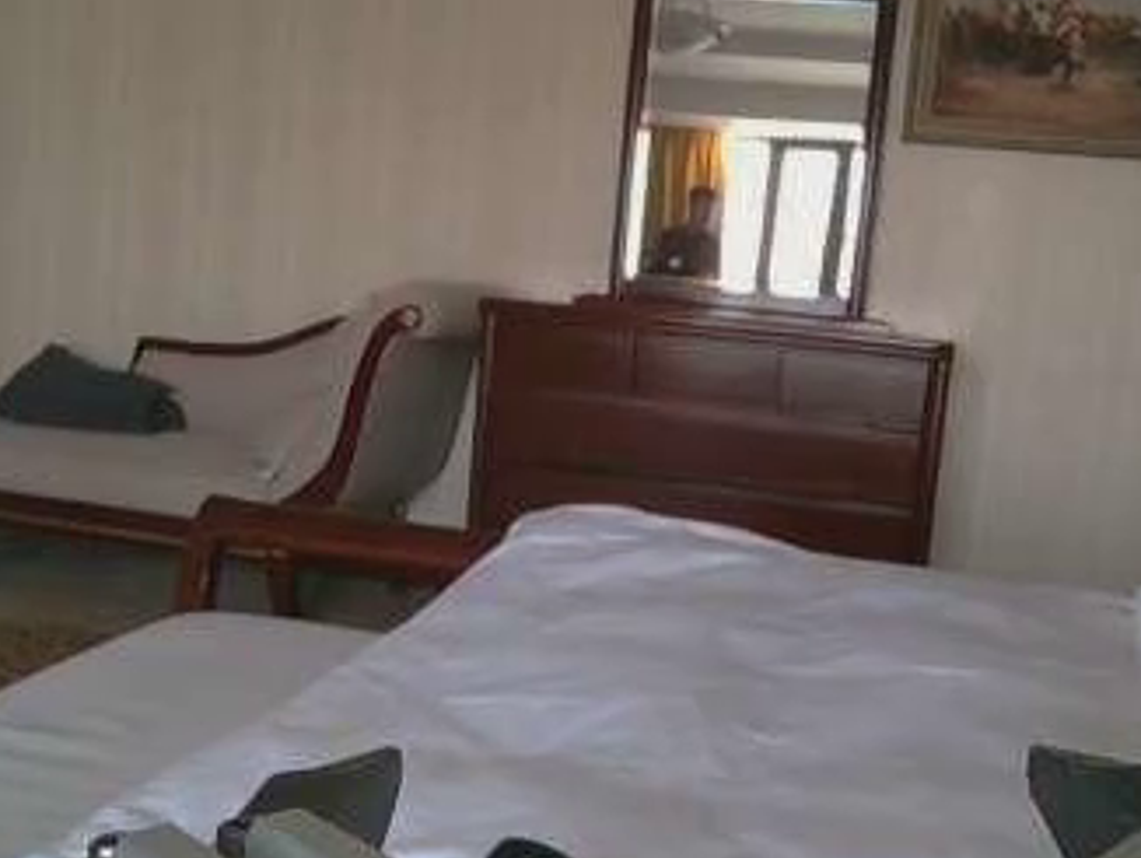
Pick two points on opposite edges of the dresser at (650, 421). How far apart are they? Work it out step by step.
Real span ~ 110.9 cm
Edges: (476, 407), (940, 445)
Span in the image = sqrt((940 - 476)**2 + (445 - 407)**2) = 466 px
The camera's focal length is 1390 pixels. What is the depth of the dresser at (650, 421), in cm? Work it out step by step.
Depth = focal length * real span / span in the image = 1390 * 110.9 / 466 = 330.8 cm
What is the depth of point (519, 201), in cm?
375.2
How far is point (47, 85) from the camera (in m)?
3.967
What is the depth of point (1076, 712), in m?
1.190
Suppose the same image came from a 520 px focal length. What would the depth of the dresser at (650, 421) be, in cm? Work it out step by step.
Depth = focal length * real span / span in the image = 520 * 110.9 / 466 = 123.8 cm
